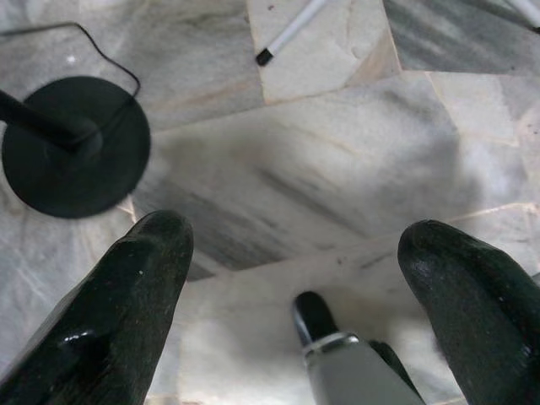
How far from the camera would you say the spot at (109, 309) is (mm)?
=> About 56mm
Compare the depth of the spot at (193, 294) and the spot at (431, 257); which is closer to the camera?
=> The spot at (431, 257)
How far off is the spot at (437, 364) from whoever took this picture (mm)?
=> About 622mm
